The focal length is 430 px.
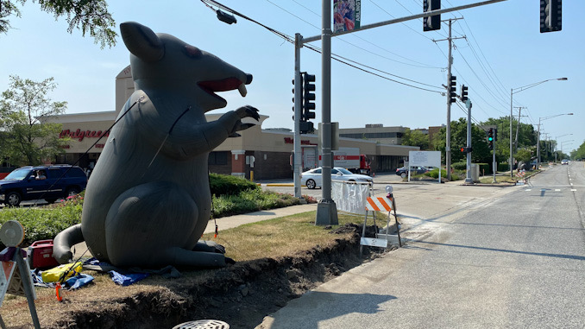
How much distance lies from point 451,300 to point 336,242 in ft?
10.2

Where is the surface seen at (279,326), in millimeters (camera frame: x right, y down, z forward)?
(-148, 1796, 4812)

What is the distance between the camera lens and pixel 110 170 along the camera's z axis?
203 inches

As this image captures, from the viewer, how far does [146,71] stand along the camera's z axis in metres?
5.42

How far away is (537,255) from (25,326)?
8.34m

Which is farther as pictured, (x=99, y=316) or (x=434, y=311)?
(x=434, y=311)

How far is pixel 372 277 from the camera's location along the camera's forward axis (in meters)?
6.98

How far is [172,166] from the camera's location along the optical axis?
5230 mm

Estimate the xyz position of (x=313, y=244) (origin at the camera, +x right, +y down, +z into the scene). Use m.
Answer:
(0.39, 1.47, 7.97)

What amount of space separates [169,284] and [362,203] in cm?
840

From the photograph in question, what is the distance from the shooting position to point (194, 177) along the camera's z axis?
545 centimetres

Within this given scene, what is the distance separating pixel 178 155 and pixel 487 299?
14.2 feet

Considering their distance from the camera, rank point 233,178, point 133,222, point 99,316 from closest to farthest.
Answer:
point 99,316, point 133,222, point 233,178

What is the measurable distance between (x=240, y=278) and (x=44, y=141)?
29.0 metres

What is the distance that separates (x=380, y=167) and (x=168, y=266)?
2520 inches

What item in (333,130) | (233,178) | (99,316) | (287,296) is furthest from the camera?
(233,178)

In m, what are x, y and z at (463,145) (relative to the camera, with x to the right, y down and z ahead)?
(23.06, -2.56, 58.53)

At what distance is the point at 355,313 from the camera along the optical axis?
516cm

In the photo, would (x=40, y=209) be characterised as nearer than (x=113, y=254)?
No

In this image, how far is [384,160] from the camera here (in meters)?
69.6

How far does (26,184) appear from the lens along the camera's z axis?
17328 millimetres

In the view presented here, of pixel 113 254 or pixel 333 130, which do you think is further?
pixel 333 130

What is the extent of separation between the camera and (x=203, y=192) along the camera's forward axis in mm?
5551
